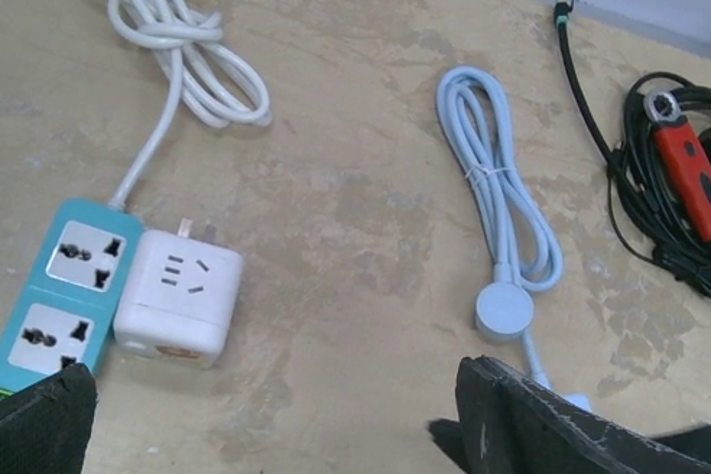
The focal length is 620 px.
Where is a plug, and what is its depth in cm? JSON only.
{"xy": [184, 285], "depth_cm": 32.1}
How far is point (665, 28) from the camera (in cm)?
58.1
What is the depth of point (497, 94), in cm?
46.6
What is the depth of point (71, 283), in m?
0.33
